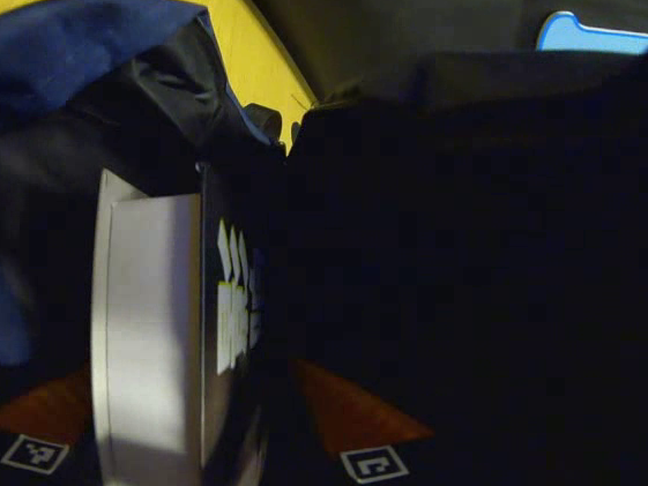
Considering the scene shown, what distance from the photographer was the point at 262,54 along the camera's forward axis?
0.351m

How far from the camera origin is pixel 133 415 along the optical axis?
2.59 inches

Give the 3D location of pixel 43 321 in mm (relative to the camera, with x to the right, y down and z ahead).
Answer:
(-103, 38, 108)

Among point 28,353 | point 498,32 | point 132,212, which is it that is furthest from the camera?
point 498,32

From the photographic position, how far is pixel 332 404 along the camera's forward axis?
113 mm

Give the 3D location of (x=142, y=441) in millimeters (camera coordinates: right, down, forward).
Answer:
(-36, 52, 65)

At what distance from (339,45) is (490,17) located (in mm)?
198

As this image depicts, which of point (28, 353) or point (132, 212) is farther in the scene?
point (28, 353)

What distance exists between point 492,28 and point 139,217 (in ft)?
1.417

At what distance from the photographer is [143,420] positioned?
0.216 feet

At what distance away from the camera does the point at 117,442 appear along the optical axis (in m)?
0.064

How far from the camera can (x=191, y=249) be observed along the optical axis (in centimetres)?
7.3

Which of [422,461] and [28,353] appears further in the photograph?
[28,353]

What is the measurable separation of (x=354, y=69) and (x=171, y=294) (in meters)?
0.472

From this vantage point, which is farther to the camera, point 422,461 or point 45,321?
point 45,321

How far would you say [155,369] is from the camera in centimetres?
6.8

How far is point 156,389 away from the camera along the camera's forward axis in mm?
68

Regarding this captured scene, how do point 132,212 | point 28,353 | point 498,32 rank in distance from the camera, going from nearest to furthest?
point 132,212, point 28,353, point 498,32

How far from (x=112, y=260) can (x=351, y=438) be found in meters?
0.082

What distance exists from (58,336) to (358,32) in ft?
1.450

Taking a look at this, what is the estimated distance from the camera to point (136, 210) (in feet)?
0.239

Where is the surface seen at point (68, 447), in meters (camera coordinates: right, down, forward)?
(-0.056, 0.060, 0.061)

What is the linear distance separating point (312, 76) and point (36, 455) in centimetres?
53.7
